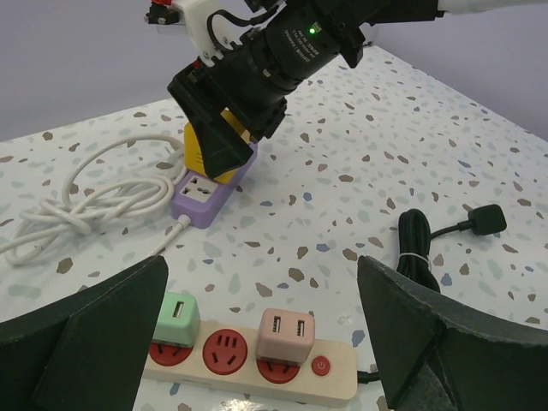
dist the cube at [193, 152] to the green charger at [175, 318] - 0.196 meters.
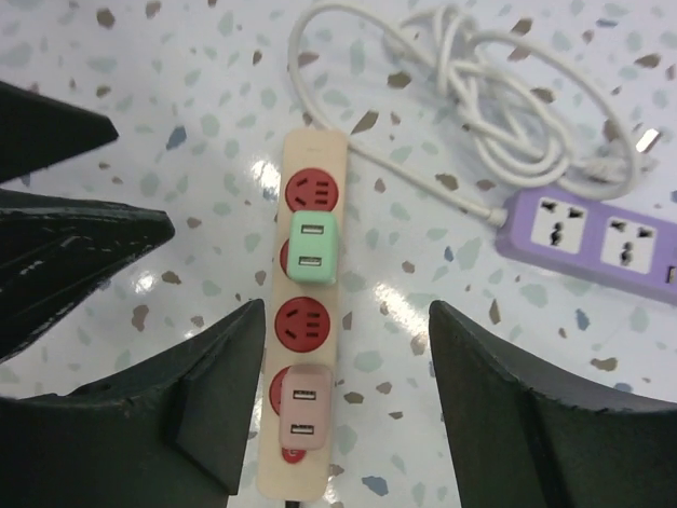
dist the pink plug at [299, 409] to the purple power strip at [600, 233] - 0.230 meters.
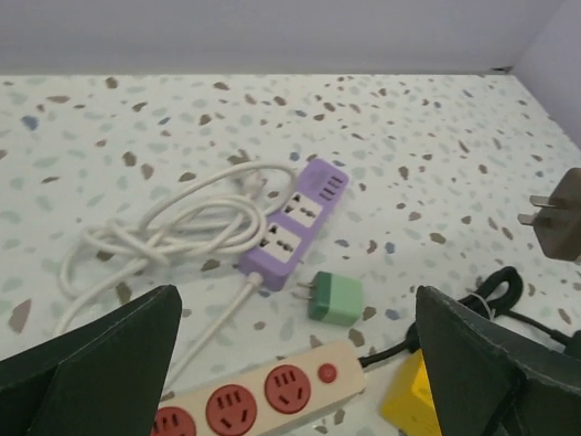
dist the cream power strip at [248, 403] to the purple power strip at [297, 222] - 0.175 meters.
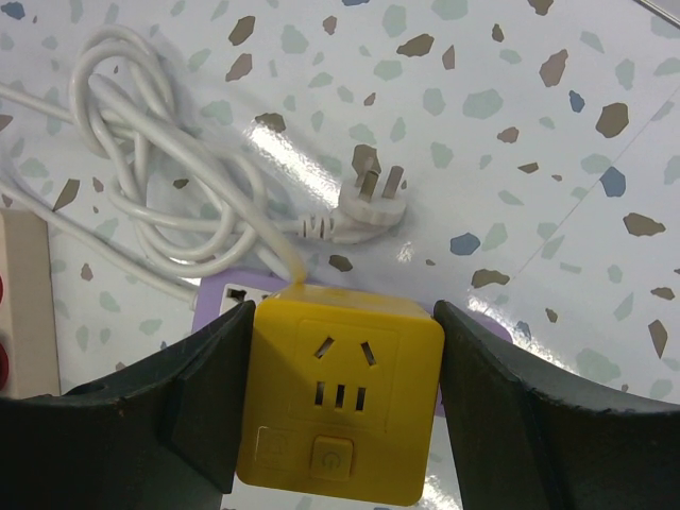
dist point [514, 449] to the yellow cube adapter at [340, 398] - 0.056 meters.
